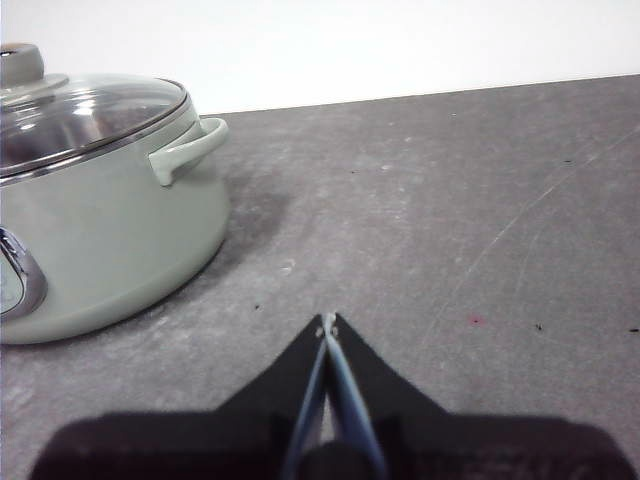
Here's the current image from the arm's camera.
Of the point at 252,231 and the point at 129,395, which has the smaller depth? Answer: point at 129,395
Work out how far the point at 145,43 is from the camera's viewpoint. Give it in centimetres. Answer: 79.7
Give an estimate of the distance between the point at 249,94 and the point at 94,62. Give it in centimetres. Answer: 30.1
